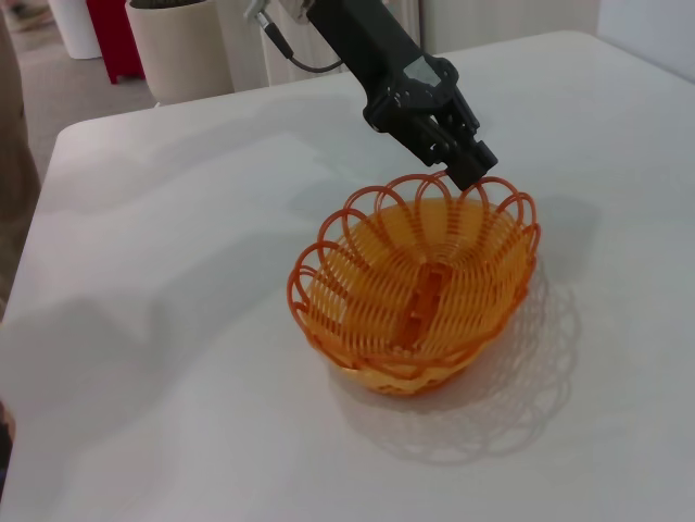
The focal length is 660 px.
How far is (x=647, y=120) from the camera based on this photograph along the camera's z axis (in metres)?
0.593

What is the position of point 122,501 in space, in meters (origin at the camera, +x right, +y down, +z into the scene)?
(-0.113, 0.116, 0.323)

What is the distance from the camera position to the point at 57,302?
18.44 inches

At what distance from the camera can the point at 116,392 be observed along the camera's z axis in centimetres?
38.8

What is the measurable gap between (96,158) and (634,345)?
21.03 inches

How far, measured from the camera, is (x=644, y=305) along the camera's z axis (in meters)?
0.393

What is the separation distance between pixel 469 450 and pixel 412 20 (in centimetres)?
148.0

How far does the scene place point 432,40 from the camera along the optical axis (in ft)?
5.211

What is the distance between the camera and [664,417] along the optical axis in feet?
1.070

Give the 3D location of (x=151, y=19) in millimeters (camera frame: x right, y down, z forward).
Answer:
(-534, -640, 1746)

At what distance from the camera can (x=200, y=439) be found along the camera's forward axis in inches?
13.80

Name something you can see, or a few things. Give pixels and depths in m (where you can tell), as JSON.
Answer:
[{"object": "basket", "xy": [419, 285]}, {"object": "beige bin", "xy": [179, 42], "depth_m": 1.794}]

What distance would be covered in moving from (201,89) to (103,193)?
137.4cm

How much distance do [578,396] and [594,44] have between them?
556mm

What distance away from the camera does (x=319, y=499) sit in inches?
12.28

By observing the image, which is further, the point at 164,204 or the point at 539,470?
the point at 164,204

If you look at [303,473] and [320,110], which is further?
[320,110]
